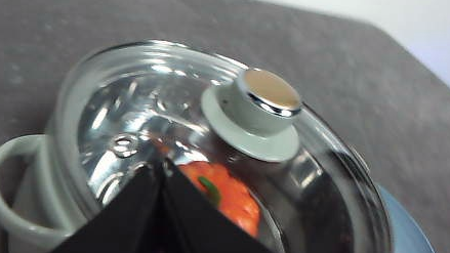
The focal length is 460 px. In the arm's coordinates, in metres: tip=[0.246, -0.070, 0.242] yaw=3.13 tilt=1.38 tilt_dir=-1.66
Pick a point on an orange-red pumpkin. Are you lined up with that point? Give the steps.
Orange-red pumpkin: pixel (229, 197)
Spot straight below the gripper: below the image
Offset right in the image ≈ 0.101 m
Offset up in the image ≈ 0.137 m
Image right, in the arm's axes = (cos(yaw), sin(yaw)) = (cos(3.13), sin(3.13)) = (-1.000, 0.012)
Image up, in the arm's axes = (-sin(yaw), cos(yaw)) = (-0.012, -1.000)
Move = offset right × image right + offset up × image up = 0.101 × (-1.000, 0.012) + 0.137 × (-0.012, -1.000) = (-0.103, -0.136) m
New position = tip + move = (0.246, -0.070) + (-0.103, -0.136) = (0.143, -0.206) m
Length of the move = √((-0.103)² + (-0.136)²) = 0.171 m
Lined up (within 0.02 m)? 0.171 ≥ 0.02, so no
